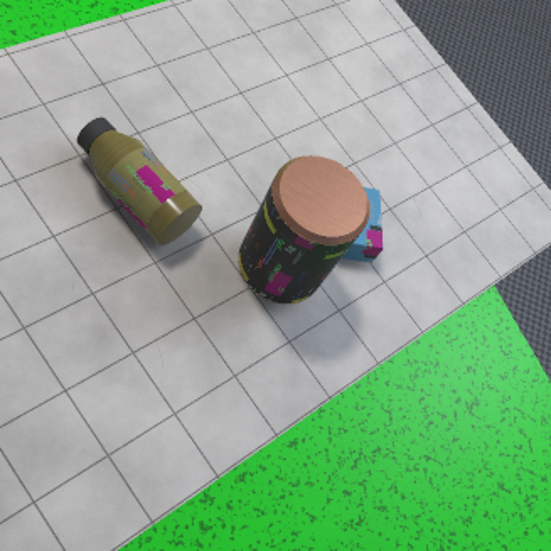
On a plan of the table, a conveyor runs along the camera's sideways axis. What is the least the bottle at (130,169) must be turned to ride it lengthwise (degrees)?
45
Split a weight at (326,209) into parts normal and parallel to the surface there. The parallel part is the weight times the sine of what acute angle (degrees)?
0
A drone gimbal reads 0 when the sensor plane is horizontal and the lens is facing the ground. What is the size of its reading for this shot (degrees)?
31
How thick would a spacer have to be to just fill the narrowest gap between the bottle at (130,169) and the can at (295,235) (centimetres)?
4.0
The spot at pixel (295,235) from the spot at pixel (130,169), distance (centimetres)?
14.6
